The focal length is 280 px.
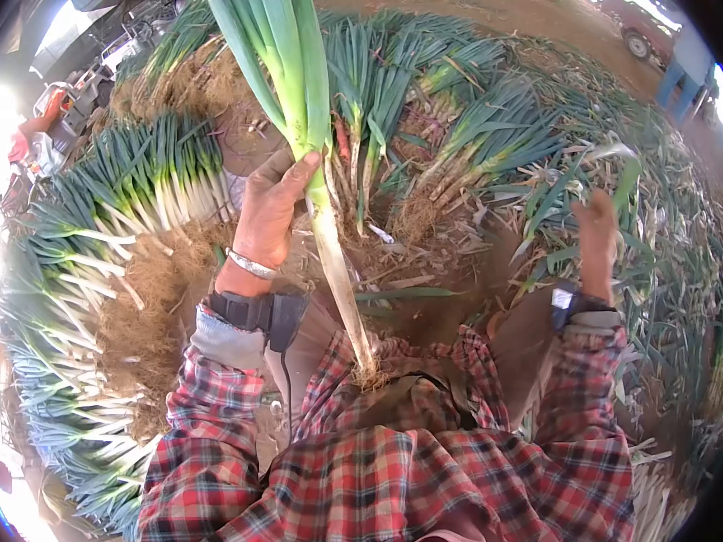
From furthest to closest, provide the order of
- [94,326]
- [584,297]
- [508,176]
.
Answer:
[508,176]
[94,326]
[584,297]

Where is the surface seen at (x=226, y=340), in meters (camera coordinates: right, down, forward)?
(-0.127, 0.066, 0.237)

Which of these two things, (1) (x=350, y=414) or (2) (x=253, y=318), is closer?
(2) (x=253, y=318)

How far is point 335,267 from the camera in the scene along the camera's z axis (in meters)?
0.32

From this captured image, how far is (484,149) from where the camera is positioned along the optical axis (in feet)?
3.08

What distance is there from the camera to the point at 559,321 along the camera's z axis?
0.31 m

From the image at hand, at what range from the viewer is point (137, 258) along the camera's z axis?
0.72 meters

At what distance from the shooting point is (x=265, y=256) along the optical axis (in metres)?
0.25

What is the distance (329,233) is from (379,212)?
27.86 inches

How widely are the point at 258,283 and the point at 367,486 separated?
0.21 meters

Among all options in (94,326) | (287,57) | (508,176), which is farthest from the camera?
(508,176)

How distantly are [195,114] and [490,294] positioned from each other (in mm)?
1704

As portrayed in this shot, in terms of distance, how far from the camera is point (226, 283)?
0.798 feet

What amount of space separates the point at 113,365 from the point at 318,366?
772 millimetres

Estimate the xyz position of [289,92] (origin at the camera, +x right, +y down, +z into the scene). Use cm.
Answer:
(-6.4, -16.7, 21.4)

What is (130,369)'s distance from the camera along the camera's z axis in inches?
25.86

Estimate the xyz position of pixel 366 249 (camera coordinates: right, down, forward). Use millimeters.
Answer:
(18, -72, 938)

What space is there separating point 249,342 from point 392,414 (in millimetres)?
206

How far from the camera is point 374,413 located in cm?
33.6

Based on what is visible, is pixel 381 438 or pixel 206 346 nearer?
pixel 381 438

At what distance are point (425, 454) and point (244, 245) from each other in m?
0.26

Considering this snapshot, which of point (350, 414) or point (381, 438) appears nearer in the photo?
point (381, 438)

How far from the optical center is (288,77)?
0.678ft
